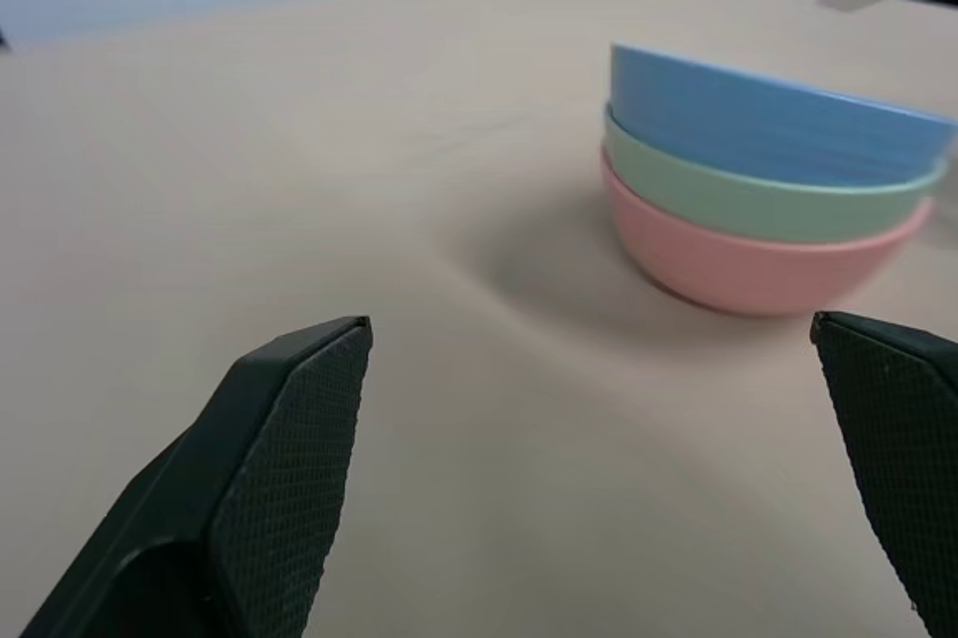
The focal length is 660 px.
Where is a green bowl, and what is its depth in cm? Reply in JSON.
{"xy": [717, 200], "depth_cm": 23.4}
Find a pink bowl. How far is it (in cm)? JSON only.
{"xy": [727, 272], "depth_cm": 24.9}
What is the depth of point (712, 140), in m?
0.226
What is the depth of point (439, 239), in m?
0.329
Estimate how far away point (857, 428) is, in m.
0.089
